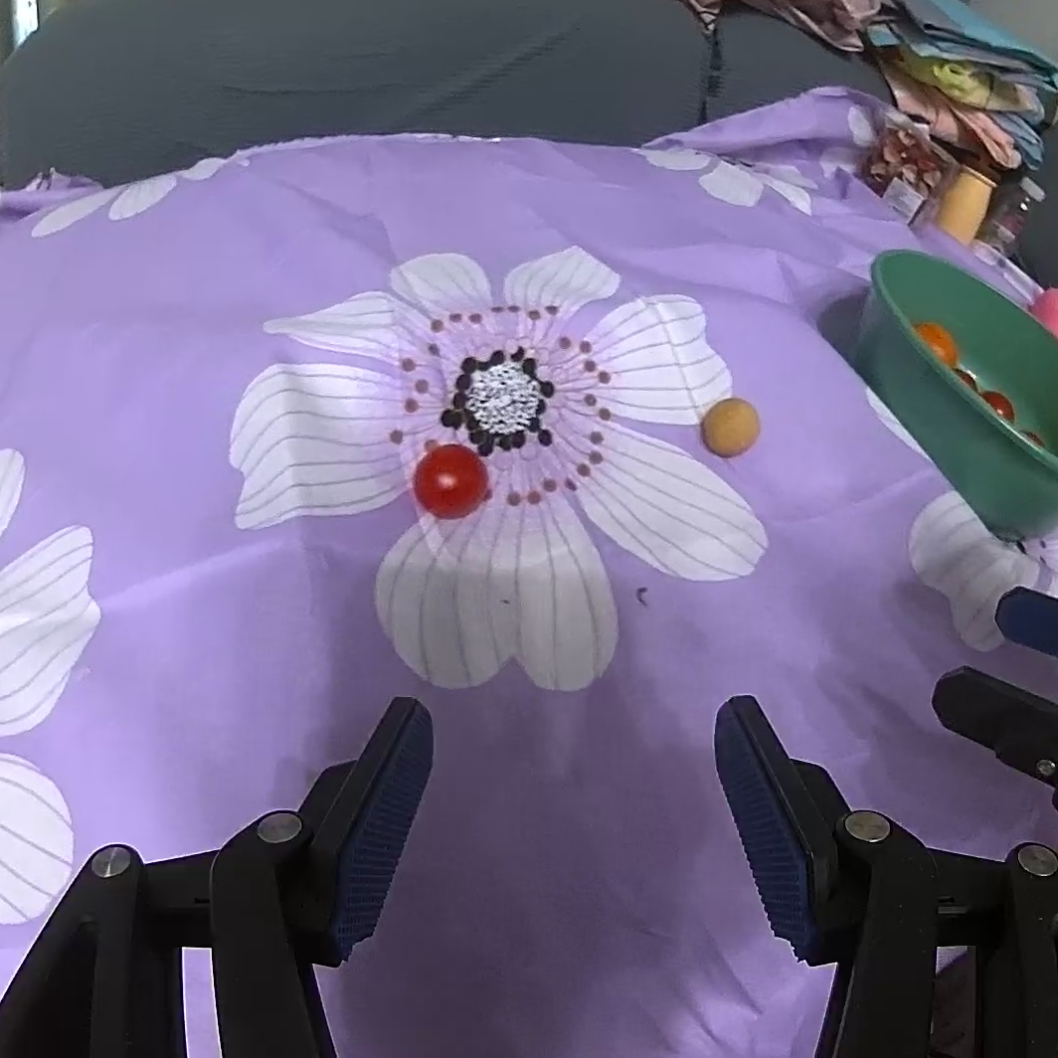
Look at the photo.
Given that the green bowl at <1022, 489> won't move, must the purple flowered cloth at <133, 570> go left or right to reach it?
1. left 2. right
2
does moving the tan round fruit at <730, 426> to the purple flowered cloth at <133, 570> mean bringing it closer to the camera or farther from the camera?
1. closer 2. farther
1
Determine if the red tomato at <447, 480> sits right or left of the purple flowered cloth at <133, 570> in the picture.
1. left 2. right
2
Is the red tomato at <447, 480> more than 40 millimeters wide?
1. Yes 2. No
2
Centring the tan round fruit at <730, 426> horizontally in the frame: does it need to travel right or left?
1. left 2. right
1
